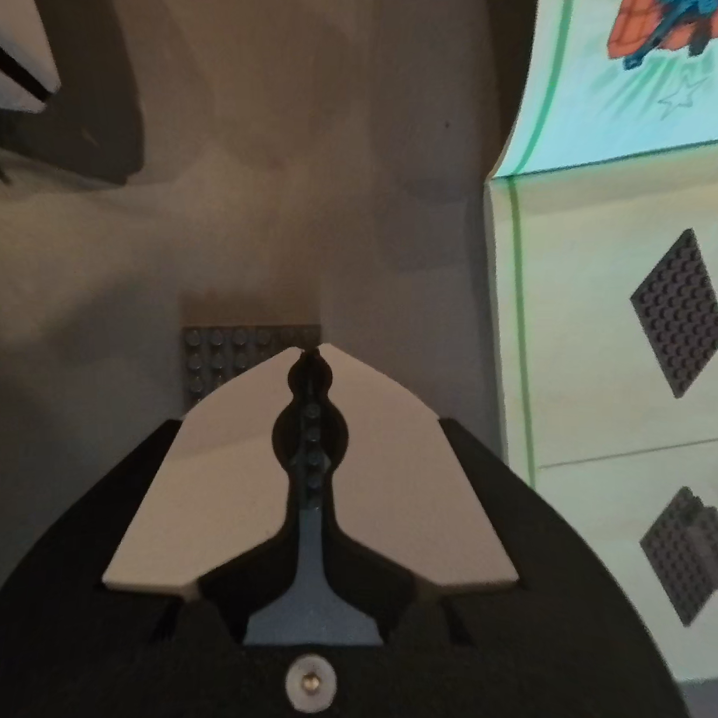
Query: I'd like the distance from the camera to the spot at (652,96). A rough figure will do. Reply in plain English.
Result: I'd estimate 5 inches.
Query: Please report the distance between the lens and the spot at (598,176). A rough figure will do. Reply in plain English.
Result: Approximately 6 inches.
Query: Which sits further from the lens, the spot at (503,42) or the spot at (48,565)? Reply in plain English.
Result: the spot at (503,42)
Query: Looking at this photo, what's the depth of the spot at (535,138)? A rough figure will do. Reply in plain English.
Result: The spot at (535,138) sits about 5 inches away.
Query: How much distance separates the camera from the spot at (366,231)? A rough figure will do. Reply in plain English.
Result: The depth is 6 inches.
